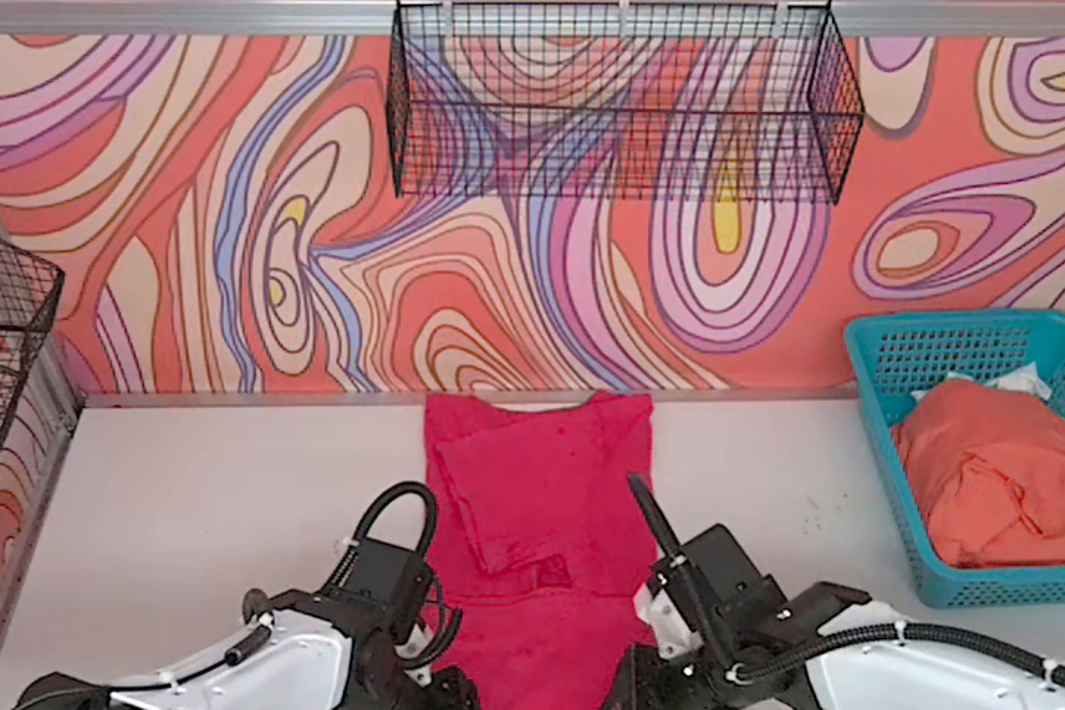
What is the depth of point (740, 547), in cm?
76.5
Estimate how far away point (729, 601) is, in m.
0.75
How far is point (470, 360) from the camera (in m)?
1.25
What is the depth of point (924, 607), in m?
1.06
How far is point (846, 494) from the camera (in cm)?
115.1
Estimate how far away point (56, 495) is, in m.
1.16
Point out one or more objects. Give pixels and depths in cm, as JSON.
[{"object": "teal plastic basket", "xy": [888, 363], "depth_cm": 120.6}, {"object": "coral orange t shirt", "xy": [1000, 480], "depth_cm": 107.1}]
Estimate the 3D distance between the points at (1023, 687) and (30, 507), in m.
1.04
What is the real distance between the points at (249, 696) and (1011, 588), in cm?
74.1
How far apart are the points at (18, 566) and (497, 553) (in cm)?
51.0
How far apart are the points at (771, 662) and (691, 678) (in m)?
0.12
